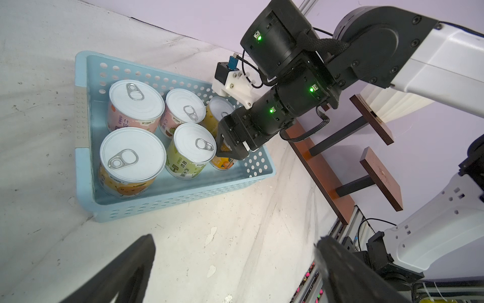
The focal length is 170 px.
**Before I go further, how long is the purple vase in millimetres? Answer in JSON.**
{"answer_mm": null}

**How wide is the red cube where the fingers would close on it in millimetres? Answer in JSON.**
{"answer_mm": null}

